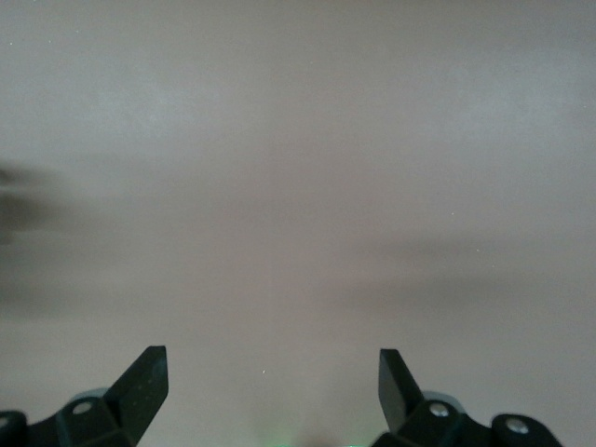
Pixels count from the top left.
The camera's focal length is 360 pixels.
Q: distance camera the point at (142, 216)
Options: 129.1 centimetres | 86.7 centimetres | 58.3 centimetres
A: 58.3 centimetres
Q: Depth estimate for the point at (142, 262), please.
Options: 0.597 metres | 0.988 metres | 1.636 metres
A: 0.597 metres
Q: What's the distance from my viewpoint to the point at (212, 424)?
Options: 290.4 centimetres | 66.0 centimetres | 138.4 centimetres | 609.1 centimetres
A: 66.0 centimetres
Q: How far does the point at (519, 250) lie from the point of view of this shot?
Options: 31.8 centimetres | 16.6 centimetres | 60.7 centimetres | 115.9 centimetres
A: 60.7 centimetres
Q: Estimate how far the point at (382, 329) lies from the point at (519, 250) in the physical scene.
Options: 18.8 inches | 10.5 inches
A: 10.5 inches
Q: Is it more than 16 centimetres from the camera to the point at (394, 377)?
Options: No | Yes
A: No
